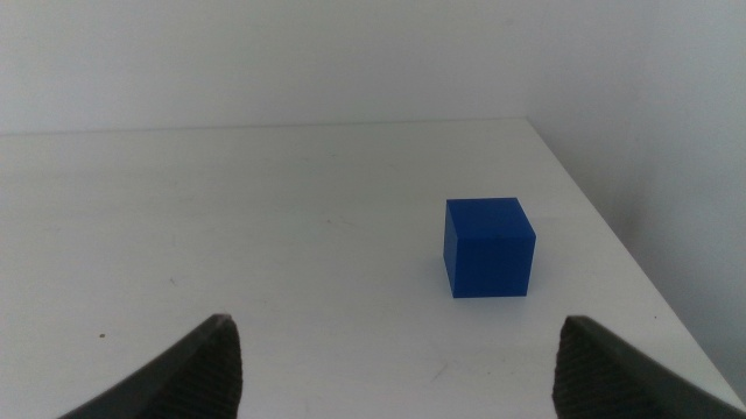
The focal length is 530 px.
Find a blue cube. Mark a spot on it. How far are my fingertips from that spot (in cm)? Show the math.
Where the fingertips would meet: at (402, 348), depth ≈ 11.9 cm
Blue cube: at (491, 236), depth ≈ 34.0 cm
Forward = object depth − fingertip depth = 34.0 − 11.9 = 22.1 cm
Right of the fingertips ≈ 7.0 cm
Down from the fingertips ≈ -1.3 cm
Total distance = √(forward² + right² + down²) = √(22.1² + 7.0² + (-1.3)²) = 23.2 cm
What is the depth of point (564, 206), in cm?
47.0
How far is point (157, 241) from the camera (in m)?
0.432
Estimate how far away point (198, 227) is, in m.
0.448
